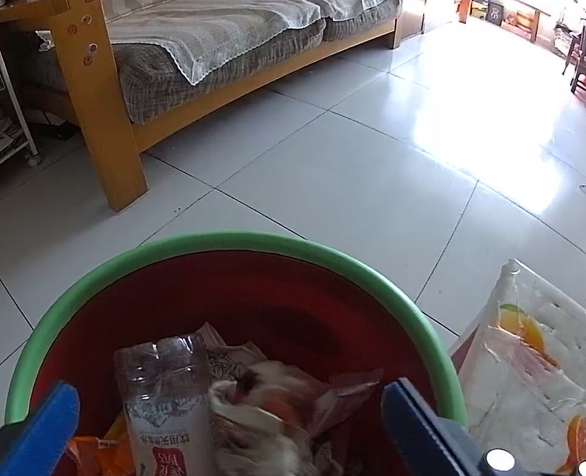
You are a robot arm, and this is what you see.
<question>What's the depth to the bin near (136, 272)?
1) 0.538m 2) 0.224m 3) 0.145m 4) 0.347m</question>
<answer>2</answer>
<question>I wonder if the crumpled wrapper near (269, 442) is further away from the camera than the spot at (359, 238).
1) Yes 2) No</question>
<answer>2</answer>
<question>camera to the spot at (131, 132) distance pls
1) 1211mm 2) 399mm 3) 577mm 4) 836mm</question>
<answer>4</answer>
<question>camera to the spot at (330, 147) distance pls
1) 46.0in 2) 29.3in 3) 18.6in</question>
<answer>1</answer>
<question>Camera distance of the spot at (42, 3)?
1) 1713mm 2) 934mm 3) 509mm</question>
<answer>3</answer>
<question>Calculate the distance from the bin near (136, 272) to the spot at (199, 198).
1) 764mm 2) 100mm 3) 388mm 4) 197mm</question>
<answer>1</answer>
